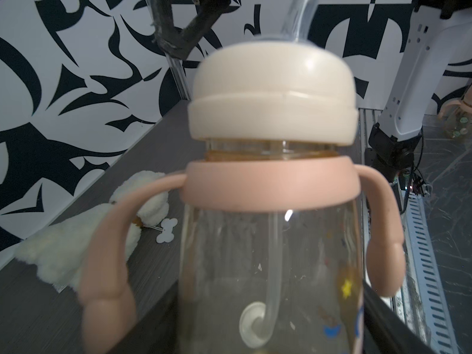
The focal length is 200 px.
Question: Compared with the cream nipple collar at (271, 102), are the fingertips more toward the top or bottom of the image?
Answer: The fingertips are closer to the bottom edge than the cream nipple collar at (271, 102).

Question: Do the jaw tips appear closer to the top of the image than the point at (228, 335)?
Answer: Yes.

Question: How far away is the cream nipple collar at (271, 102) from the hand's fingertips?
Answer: It's 81 millimetres.

